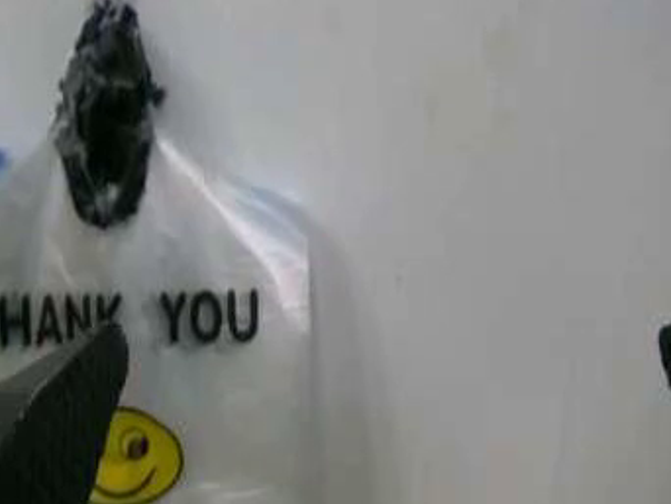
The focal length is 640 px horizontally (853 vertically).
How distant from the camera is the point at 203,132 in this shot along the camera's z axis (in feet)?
1.732

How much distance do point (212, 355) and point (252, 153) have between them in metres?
0.129

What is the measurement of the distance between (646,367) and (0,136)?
557 mm

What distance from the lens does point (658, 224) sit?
0.532 m

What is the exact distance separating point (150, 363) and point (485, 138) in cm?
30.1

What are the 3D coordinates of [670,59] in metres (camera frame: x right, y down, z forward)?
(0.269, -0.115, 0.528)

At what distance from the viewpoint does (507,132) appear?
0.529 m

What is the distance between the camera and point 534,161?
53.0 centimetres

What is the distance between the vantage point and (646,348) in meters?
0.533

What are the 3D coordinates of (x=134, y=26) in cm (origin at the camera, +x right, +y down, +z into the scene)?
(-15.8, -13.1, 51.0)

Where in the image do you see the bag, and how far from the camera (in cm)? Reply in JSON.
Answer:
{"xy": [173, 426], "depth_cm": 49.3}

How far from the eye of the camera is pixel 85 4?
525 millimetres

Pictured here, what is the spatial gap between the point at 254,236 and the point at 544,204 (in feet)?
0.780

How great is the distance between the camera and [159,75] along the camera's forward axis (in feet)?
1.729

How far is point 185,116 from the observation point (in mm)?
528
